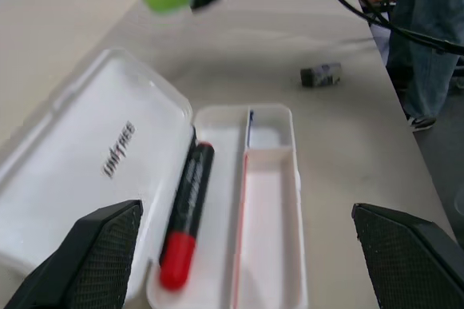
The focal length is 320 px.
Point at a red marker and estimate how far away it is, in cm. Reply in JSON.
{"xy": [176, 259], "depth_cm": 17.0}
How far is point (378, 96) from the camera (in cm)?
28.4
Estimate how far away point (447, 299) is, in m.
0.061
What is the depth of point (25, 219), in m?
0.135
